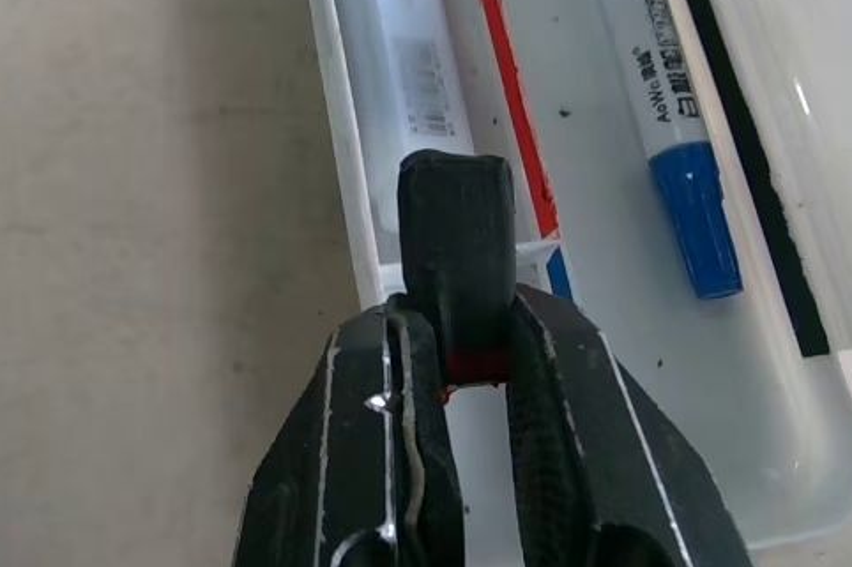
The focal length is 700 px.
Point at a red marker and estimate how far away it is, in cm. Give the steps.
Position in the image: (455, 242)
Opposite edges: (453, 154), (464, 383)
Size in pixels = √((464 − 453)² + (383 − 154)²) = 229 px
Real size ≈ 3.1 cm
Depth = focal length × real size ÷ size in pixels = 700 × 3.1 ÷ 229 = 9.5 cm
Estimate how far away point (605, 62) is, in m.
0.16
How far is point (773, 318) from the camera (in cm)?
14.3
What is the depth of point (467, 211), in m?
0.09
